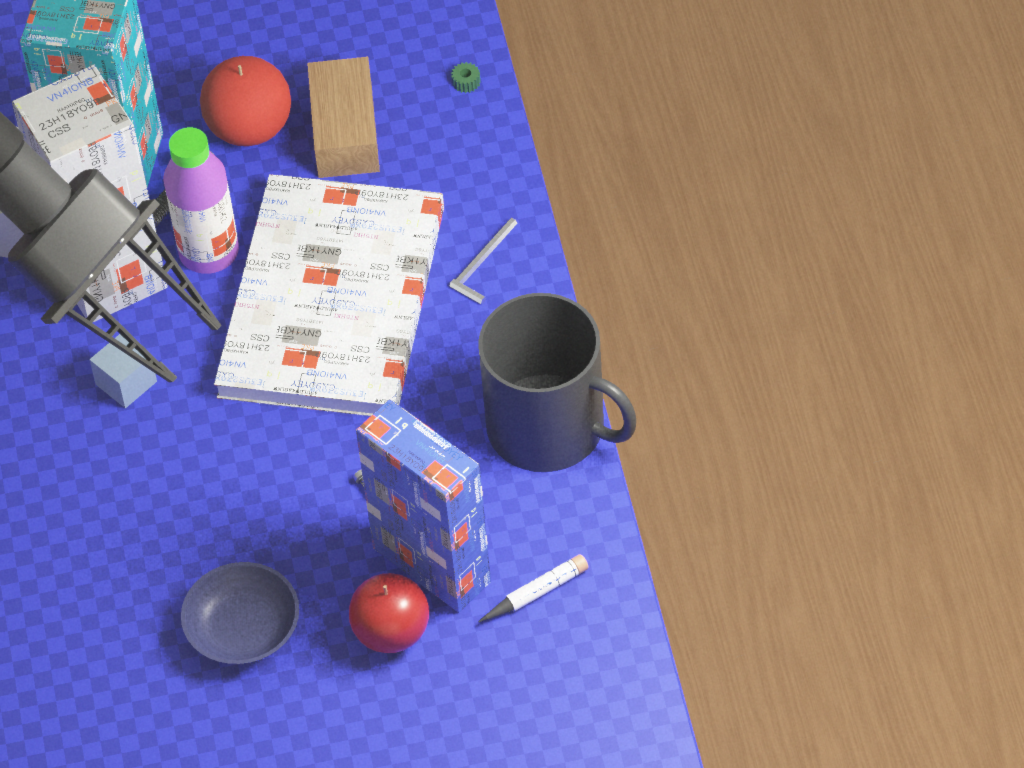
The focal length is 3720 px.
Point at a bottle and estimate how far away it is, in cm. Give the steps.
Position in the image: (199, 204)
Edge pixels: (169, 205), (229, 194)
Size in pixels = sqrt((229 - 169)^2 + (205 - 194)^2) = 61 px
Real size: about 4.8 cm
Distance from the camera = focal length * real size / size in pixels = 3720 * 4.8 / 61 = 292.7 cm
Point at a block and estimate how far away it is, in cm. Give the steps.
Position in the image: (343, 117)
Edge pixels: (337, 60), (348, 174)
Size in pixels = sqrt((348 - 337)^2 + (174 - 60)^2) = 115 px
Real size: about 9.9 cm
Distance from the camera = focal length * real size / size in pixels = 3720 * 9.9 / 115 = 320.2 cm
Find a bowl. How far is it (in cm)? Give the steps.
Position in the image: (240, 612)
Edge pixels: (181, 613), (298, 613)
Size in pixels = 298 - 181 = 117 px
Real size: about 8.8 cm
Distance from the camera = focal length * real size / size in pixels = 3720 * 8.8 / 117 = 279.8 cm
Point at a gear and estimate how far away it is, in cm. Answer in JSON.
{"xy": [465, 77], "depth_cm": 309.6}
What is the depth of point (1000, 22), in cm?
410.2
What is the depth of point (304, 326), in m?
2.94
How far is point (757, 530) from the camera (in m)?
3.74
